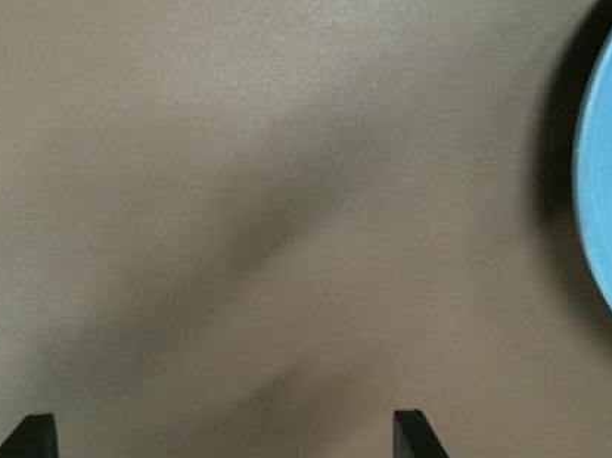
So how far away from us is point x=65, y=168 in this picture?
~211 mm
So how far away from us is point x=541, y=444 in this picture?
~254 mm
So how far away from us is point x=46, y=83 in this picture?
~204 mm
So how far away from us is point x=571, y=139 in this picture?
~227 mm
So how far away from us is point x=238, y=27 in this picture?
~207 mm
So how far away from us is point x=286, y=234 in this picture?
~224 mm
